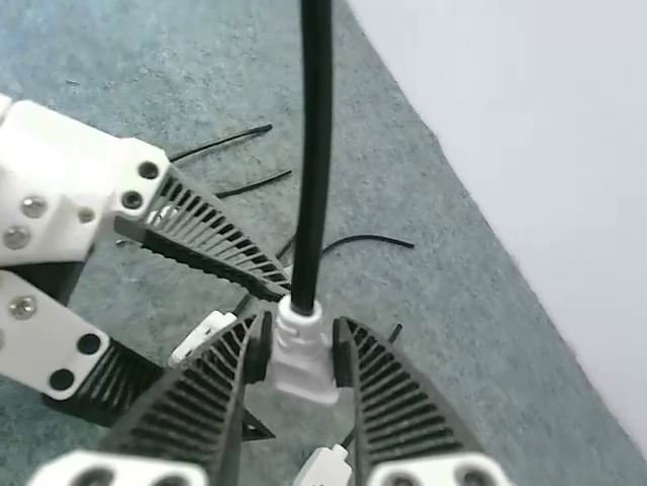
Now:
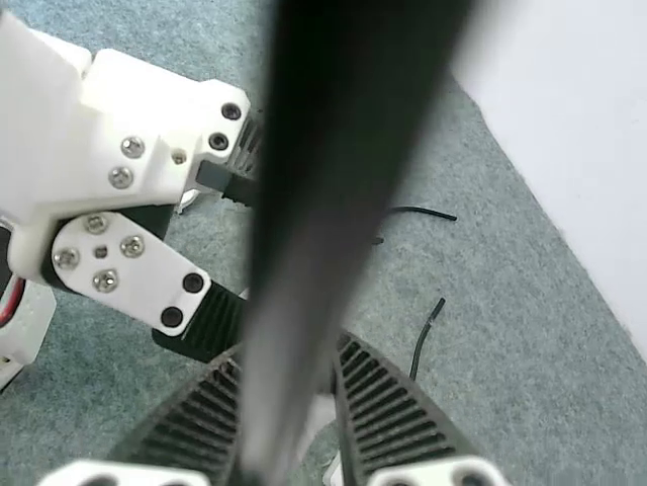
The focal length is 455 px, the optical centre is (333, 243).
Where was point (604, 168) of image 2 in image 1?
[550, 198]
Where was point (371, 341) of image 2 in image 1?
hidden
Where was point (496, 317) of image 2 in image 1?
[451, 341]
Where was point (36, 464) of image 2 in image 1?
out of view
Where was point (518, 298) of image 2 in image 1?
[471, 322]
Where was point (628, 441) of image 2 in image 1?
[574, 459]
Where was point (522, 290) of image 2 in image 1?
[475, 314]
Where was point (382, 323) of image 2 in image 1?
hidden
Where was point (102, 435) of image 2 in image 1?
out of view
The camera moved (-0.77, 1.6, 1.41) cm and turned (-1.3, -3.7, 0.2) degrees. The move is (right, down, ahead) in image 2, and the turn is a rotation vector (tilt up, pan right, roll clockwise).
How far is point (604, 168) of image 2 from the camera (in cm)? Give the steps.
In image 1: (550, 198)
Lens distortion: small
Without the rotation = (550, 198) rotated by (1.3, 3.7, -0.2) degrees = (588, 185)
Disparity in y = 185 - 168 = 17 px
Pixels from centre = 185 - 243 = -58 px
Depth = (focal length * move down - pixels from centre * move ahead) / disparity = (455 * 1.6 - (-58) * 1.41) / 17 = (728 - (-81.78)) / 17 = 809.78 / 17 = 47.6 cm
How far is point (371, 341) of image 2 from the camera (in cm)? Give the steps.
In image 1: hidden, so can't triangulate
Depth ≈ 35.8 cm
